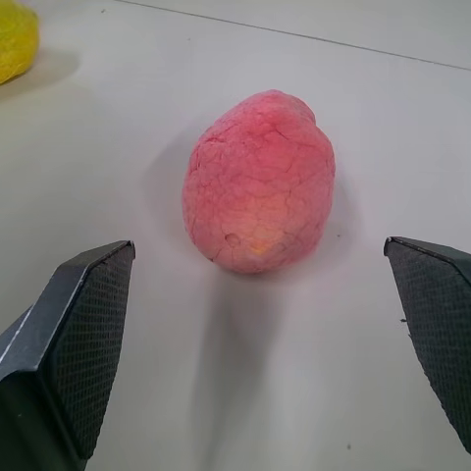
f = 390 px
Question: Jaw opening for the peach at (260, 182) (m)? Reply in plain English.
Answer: The estimated width of the peach at (260, 182) is 0.055m.

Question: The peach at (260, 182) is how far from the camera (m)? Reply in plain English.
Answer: The peach at (260, 182) appears at a camera distance of 0.129m.

